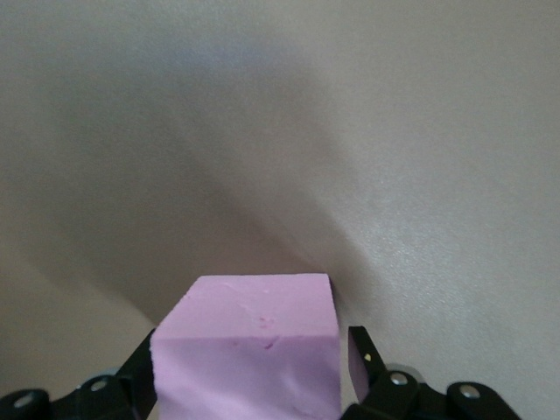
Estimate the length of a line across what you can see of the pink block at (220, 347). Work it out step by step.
Physical size ~ 5.9 cm
Opposite edges: (151, 349), (338, 346)
Apparent size = sqrt((338 - 151)**2 + (349 - 346)**2) = 187 px
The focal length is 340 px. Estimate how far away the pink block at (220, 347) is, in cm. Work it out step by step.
Distance from the camera = focal length * physical size / apparent size = 340 * 5.9 / 187 = 10.7 cm
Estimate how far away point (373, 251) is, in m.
0.16
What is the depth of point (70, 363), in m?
0.18
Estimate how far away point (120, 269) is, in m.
0.17
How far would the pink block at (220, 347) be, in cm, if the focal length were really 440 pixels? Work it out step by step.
Distance from the camera = focal length * physical size / apparent size = 440 * 5.9 / 187 = 13.9 cm
